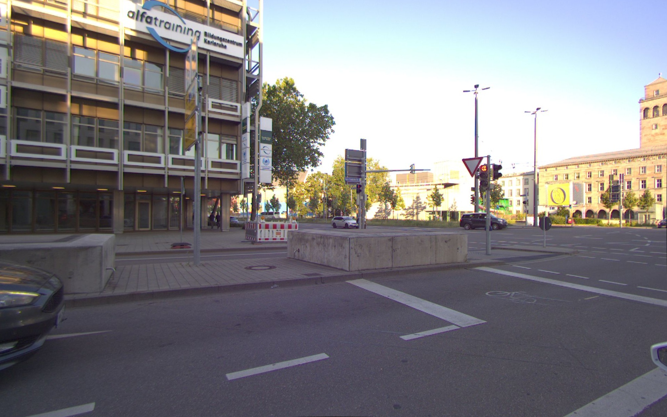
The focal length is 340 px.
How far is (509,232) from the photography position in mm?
25220

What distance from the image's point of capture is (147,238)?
64.9 ft

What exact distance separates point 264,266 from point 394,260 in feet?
10.3

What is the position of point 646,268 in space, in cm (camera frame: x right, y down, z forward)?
(821, 147, 905)

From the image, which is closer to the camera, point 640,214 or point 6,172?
point 6,172

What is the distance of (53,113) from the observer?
20621mm

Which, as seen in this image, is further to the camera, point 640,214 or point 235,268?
point 640,214

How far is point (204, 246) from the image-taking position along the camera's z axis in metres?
14.7

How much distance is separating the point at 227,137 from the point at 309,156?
32.9 feet

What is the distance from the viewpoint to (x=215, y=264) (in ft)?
27.7

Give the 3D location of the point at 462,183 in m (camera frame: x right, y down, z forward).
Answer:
(29.44, -6.12, 79.33)

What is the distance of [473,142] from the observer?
3664 cm

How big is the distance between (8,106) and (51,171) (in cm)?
366

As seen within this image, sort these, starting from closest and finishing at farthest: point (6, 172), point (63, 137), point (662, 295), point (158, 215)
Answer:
point (662, 295) → point (6, 172) → point (63, 137) → point (158, 215)

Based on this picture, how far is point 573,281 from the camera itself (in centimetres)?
724

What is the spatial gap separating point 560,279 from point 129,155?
935 inches

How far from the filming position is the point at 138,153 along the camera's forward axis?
22229mm

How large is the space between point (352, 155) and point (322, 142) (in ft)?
25.6

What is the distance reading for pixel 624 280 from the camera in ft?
24.7

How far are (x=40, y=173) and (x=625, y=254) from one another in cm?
2815

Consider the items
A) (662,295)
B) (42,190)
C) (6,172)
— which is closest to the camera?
(662,295)

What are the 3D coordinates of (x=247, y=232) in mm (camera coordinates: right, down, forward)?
(-4716, 1101, 18247)

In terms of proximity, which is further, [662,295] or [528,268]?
[528,268]
